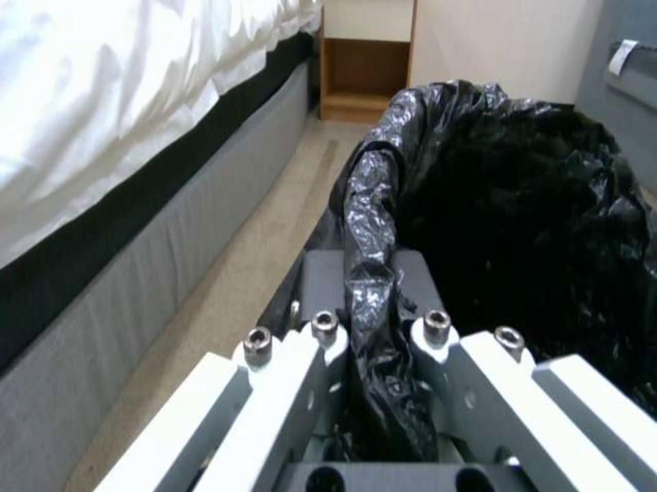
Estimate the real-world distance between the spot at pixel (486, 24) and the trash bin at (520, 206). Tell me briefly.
That's roughly 1.736 metres.
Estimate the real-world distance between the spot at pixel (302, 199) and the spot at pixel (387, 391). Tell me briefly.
That's roughly 0.987 metres.
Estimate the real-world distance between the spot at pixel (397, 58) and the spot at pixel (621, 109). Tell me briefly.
That's roughly 0.932 metres.
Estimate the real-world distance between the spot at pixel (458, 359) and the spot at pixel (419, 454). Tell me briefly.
That's roughly 0.020 metres.
